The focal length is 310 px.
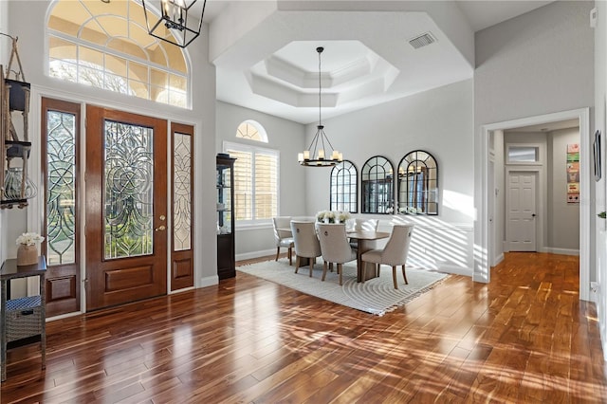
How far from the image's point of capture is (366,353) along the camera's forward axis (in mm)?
2578

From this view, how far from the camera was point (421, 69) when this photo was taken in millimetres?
4902

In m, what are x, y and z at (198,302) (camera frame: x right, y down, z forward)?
(-1.32, 1.26, 3.86)

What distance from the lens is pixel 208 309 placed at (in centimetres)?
360

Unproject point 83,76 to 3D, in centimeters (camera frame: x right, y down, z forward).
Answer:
(-252, -144, 352)

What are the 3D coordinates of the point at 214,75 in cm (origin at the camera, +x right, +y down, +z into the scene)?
(-136, -194, 469)

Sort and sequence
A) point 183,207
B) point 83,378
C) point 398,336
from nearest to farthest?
point 83,378 < point 398,336 < point 183,207

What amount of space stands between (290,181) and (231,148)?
180 centimetres

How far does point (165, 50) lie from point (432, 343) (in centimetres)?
474

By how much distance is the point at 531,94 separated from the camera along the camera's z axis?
4.37 meters

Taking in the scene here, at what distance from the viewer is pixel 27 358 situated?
2.48 m

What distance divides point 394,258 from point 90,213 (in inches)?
153

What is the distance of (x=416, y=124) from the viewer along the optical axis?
19.5ft

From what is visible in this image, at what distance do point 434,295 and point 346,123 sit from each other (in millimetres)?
4360

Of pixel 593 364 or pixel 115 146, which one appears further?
pixel 115 146

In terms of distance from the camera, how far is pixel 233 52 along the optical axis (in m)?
4.31

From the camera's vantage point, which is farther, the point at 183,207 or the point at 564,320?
the point at 183,207

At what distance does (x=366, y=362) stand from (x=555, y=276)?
452cm

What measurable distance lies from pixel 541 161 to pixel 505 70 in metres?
3.99

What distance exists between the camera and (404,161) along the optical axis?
6133mm

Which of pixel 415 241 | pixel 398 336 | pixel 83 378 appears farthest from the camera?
pixel 415 241

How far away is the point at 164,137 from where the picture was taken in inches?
161

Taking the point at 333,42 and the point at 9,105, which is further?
the point at 333,42
